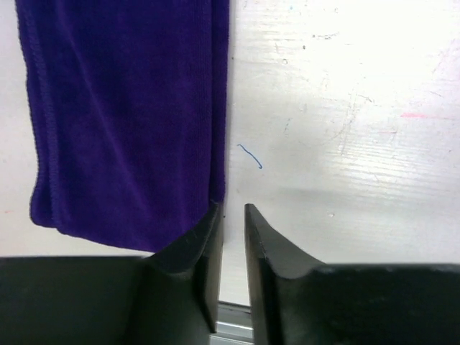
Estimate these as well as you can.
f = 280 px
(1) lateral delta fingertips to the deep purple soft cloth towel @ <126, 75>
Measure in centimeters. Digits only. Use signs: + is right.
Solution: -7.3
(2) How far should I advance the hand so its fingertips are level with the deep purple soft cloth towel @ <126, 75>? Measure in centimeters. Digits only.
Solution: 9.4
